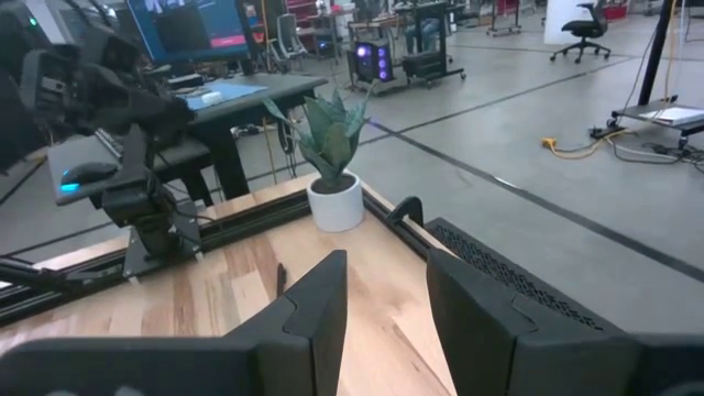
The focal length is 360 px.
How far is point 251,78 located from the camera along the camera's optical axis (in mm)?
1301

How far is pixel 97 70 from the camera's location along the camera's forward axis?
35.5 cm

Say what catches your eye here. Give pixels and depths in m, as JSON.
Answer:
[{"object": "loose pen", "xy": [281, 275], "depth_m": 0.547}, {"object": "plant", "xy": [330, 154], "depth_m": 0.576}]

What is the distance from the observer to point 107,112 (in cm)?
37.3

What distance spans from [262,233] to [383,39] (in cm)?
463.1

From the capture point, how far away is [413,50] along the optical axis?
4792 millimetres

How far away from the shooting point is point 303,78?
3.792ft

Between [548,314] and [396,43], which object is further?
[396,43]

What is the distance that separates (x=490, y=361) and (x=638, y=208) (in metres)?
2.354

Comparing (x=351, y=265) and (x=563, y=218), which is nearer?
(x=351, y=265)

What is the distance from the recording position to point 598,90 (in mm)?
3521

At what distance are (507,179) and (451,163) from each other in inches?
17.76

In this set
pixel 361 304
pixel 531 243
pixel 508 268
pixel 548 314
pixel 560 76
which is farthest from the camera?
pixel 560 76

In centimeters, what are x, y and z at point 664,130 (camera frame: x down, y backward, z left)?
(-51.2, -259.8, -229.3)

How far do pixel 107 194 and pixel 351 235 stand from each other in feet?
1.266

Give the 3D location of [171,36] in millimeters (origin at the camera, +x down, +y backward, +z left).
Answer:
(-495, -1074, 554)

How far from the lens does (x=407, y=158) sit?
2.858 meters

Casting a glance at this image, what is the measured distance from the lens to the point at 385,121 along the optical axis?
3.689 meters
